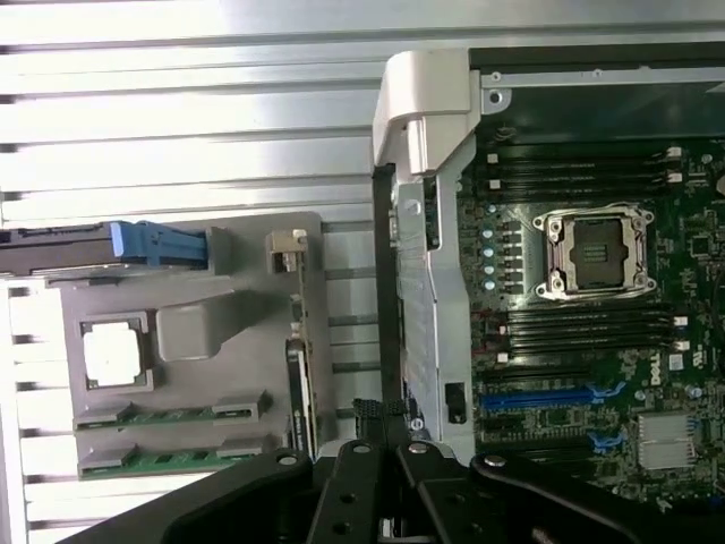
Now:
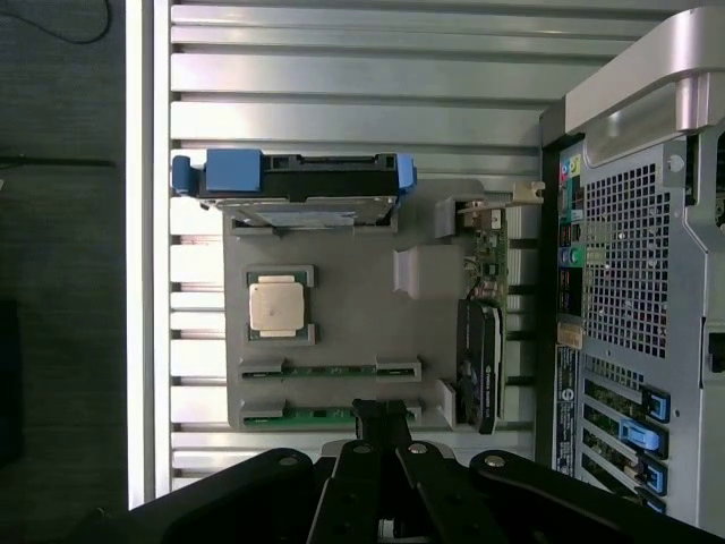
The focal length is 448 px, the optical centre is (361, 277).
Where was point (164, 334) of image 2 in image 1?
[10, 388]
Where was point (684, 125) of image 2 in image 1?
[415, 169]
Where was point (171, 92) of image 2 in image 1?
[2, 145]
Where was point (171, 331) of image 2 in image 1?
[17, 384]
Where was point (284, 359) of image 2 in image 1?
[130, 405]
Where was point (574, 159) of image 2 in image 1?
[394, 188]
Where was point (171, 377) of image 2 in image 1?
[21, 430]
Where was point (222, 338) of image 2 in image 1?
[68, 387]
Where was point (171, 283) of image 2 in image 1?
[14, 336]
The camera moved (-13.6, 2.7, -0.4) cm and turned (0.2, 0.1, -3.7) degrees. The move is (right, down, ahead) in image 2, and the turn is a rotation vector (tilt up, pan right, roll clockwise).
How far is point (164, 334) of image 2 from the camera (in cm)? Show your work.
Same point in image 1: (10, 388)
Lens distortion: small
With the camera's turn undone = (10, 388) rotated by (-0.2, -0.1, 3.7) degrees = (2, 367)
Disparity in x = 2 - 164 = -162 px
Pixels from centre = 2 - 361 = -359 px
Depth = (focal length * move right - pixels from centre * move ahead) / disparity = (448 * (-13.6) - (-359) * (-0.4)) / (-162) = (-6092.8 - 143.6) / (-162) = -6236.4 / (-162) = 38.5 cm
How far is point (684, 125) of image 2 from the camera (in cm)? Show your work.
Same point in image 1: (415, 169)
Lens distortion: small
With the camera's turn undone = (415, 169) rotated by (-0.2, -0.1, 3.7) degrees = (421, 174)
Disparity in x = 421 - 684 = -263 px
Pixels from centre = 421 - 361 = 60 px
Depth = (focal length * move right - pixels from centre * move ahead) / disparity = (448 * (-13.6) - 60 * (-0.4)) / (-263) = (-6092.8 - (-24)) / (-263) = -6068.8 / (-263) = 23.1 cm
